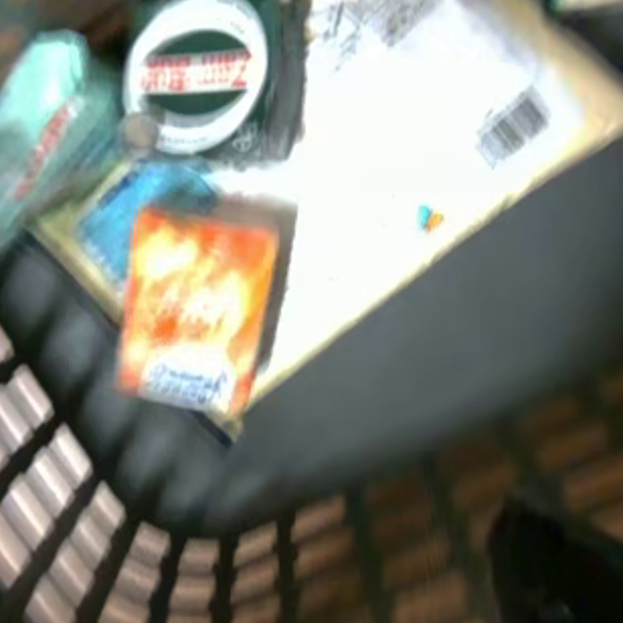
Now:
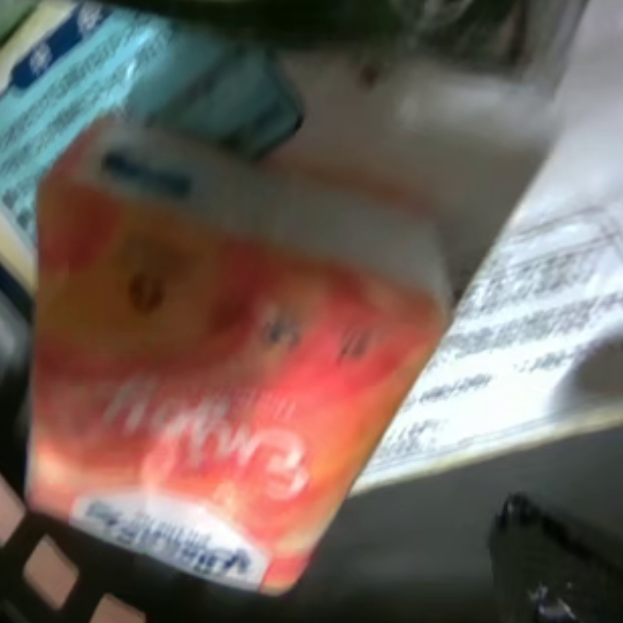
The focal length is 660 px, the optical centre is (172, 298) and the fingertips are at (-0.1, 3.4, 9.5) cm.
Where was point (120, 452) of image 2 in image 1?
[165, 327]
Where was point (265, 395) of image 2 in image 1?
[218, 286]
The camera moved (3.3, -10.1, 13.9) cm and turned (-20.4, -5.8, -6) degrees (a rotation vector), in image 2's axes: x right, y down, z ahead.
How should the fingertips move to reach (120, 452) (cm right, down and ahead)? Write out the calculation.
Same point in image 1: (165, 327)
Lens distortion: small
Corrected for the turn = (165, 327) rotated by (20.4, 5.8, 6) degrees = (244, 88)
Shift in y = 88 - 452 = -364 px
Pixels from centre = 88 - 298 = -210 px
Depth = (focal length × move down - pixels from centre × move ahead) / shift = (660 × (-10.1) - (-210) × 13.9) / (-364) = (-6666 - (-2919)) / (-364) = -3747 / (-364) = 10.3 cm
Right of the camera = (x - centre x) × depth / focal length = (120 - 172) × 10.3 / 660 = -0.8 cm
Down from the camera = (y - centre y) × depth / focal length = (452 - 298) × 10.3 / 660 = 2.4 cm
From the fingertips = (right, down, depth) - fingertips = (-0.8, 2.4, 10.3) - (-0.1, 3.4, 9.5) = (-0.7, -1.0, 0.8) cm
Between the fingers? maybe
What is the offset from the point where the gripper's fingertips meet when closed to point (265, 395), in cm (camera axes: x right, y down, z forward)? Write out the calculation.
Same point in image 1: (218, 286)
Lens distortion: small
Corrected for the turn = (218, 286) rotated by (20.4, 5.8, 6) degrees = (307, 47)
Shift in y = 47 - 395 = -348 px
Pixels from centre = 47 - 298 = -251 px
Depth = (focal length × move down - pixels from centre × move ahead) / shift = (660 × (-10.1) - (-251) × 13.9) / (-348) = (-6666 - (-3488.9)) / (-348) = -3177.1 / (-348) = 9.1 cm
Right of the camera = (x - centre x) × depth / focal length = (265 - 172) × 9.1 / 660 = 1.3 cm
Down from the camera = (y - centre y) × depth / focal length = (395 - 298) × 9.1 / 660 = 1.3 cm
From the fingertips = (right, down, depth) - fingertips = (1.3, 1.3, 9.1) - (-0.1, 3.4, 9.5) = (1.4, -2.1, -0.4) cm
Between the fingers? no
